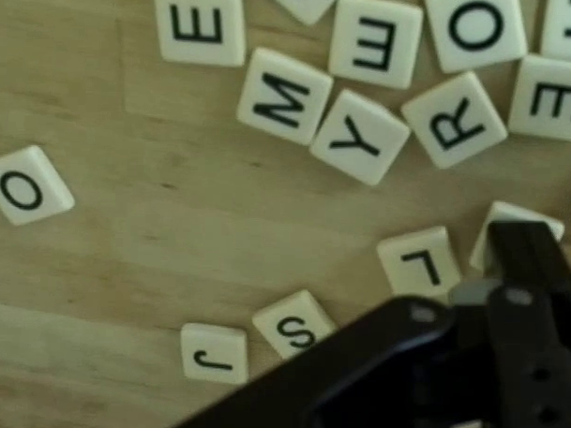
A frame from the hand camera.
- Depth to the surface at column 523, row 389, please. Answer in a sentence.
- The surface at column 523, row 389 appears at a camera distance of 9.0cm.
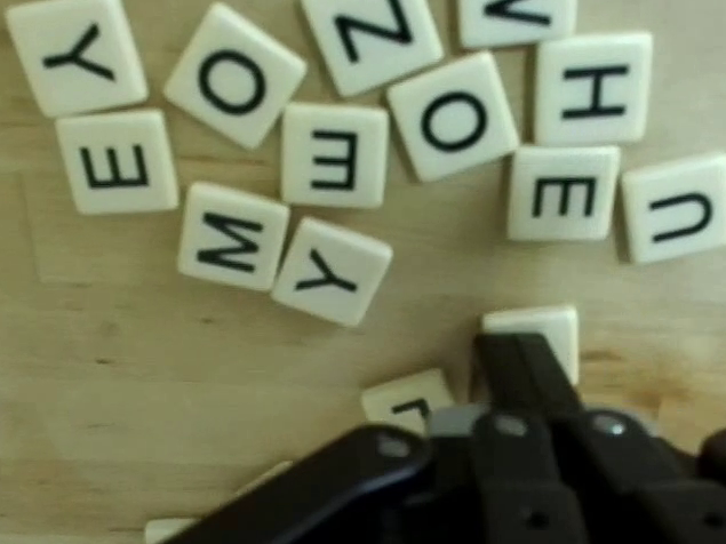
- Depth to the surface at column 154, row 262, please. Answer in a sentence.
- The surface at column 154, row 262 appears at a camera distance of 16.4cm.
